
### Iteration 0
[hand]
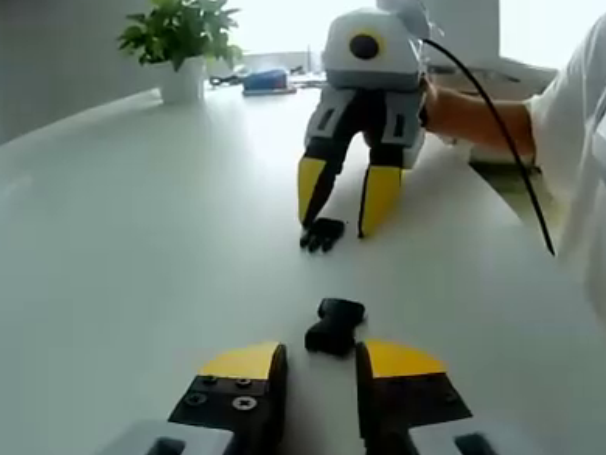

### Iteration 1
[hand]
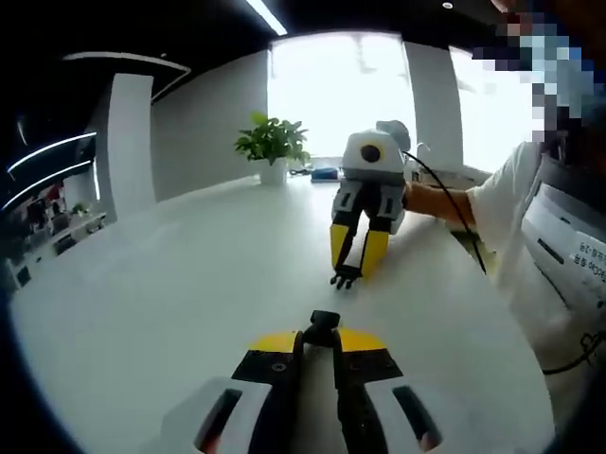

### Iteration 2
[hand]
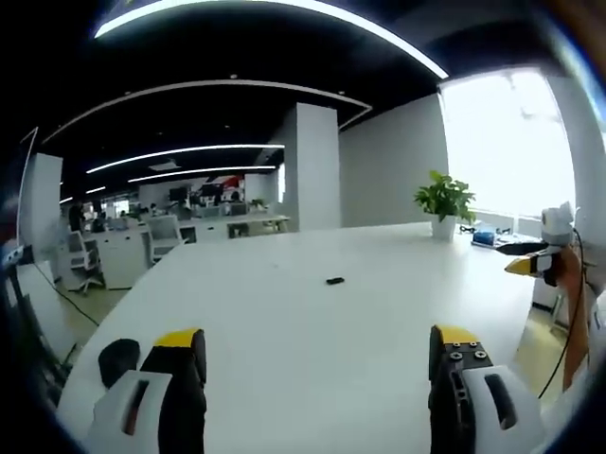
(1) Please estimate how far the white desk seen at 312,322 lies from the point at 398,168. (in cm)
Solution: 320.3
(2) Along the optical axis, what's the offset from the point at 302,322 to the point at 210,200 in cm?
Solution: 464.2
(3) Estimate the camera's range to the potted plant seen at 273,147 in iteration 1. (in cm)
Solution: 87.5
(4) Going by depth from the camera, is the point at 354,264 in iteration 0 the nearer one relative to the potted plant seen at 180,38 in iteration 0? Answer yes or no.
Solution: Yes
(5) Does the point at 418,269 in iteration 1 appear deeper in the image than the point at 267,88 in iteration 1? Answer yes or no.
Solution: No
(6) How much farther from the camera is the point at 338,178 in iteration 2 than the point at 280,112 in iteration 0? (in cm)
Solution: 284.0
